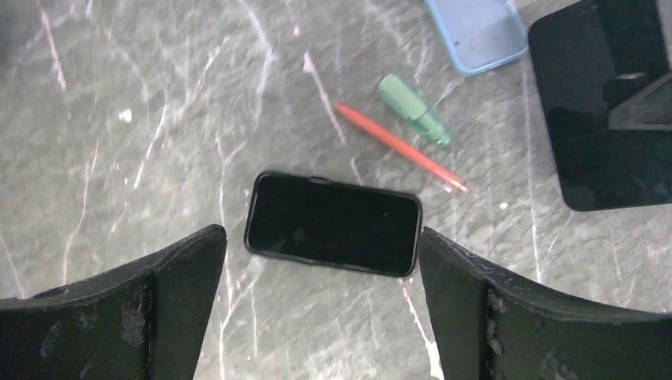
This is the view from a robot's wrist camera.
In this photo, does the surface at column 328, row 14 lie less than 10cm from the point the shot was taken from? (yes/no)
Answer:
no
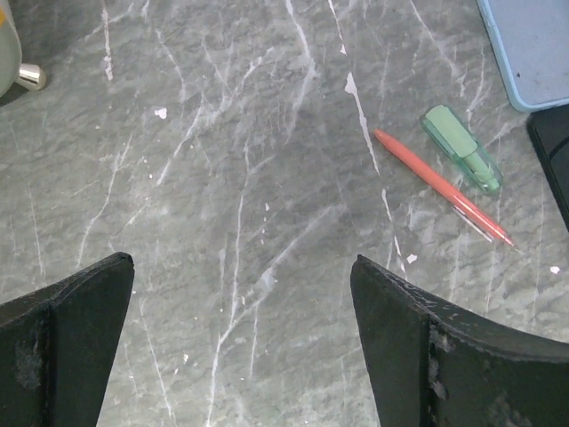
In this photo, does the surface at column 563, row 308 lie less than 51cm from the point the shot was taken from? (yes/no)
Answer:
yes
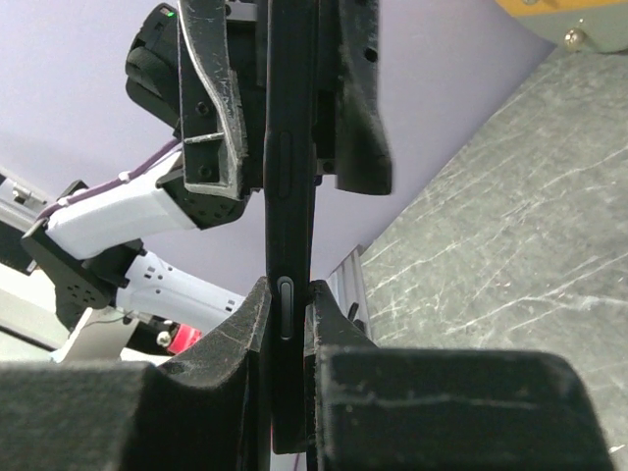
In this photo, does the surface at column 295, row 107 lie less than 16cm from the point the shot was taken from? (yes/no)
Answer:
yes
